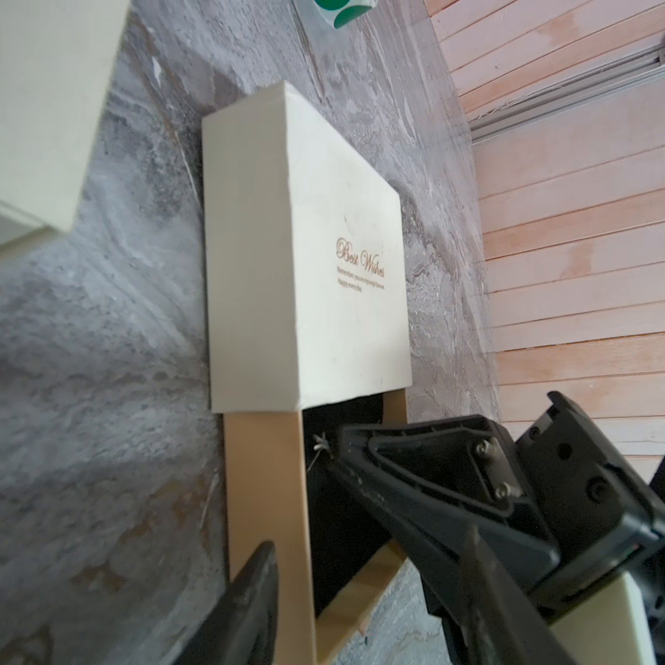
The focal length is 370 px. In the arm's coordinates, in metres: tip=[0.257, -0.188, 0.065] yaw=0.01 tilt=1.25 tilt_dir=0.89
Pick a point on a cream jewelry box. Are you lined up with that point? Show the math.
Cream jewelry box: at (302, 191)
Going straight down, the gripper lands at: (236, 540)
Error right in the image ≈ -0.021 m (as if seen from straight overhead; perspective puts the point's pixel right of the landing spot)
Error up in the image ≈ 0.095 m
Image right, in the arm's axes = (cos(yaw), sin(yaw)) = (cos(0.01), sin(0.01)) = (1.000, 0.010)
Image up, in the arm's axes = (-sin(yaw), cos(yaw)) = (-0.010, 1.000)
Move = error right · image right + error up · image up = -0.021 · (1.000, 0.010) + 0.095 · (-0.010, 1.000) = (-0.022, 0.095) m
Goal = tip + move = (0.257, -0.188) + (-0.022, 0.095) = (0.235, -0.093) m
Distance to move = √((-0.022)² + 0.095²) = 0.098 m
Lined up (within 0.02 m)? 0.098 ≥ 0.02, so no
